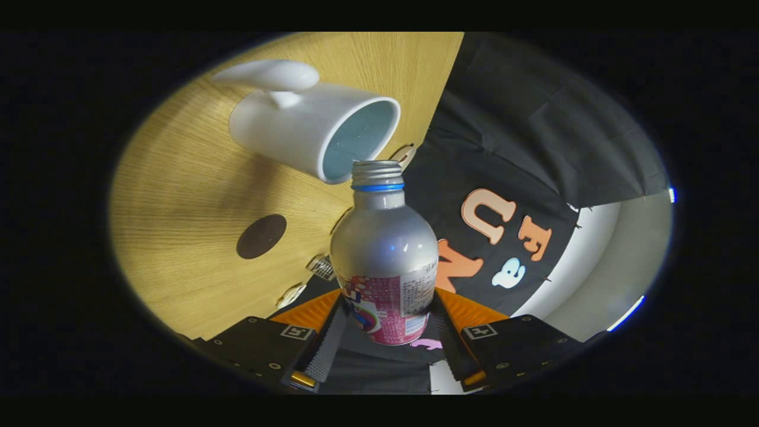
the bottle located at column 385, row 261 width across: 6.2 centimeters
range the bottle located at column 385, row 261 to the coaster located at column 261, row 236: 27.6 centimeters
the coaster located at column 261, row 236 or the bottle located at column 385, row 261 nearer camera: The bottle
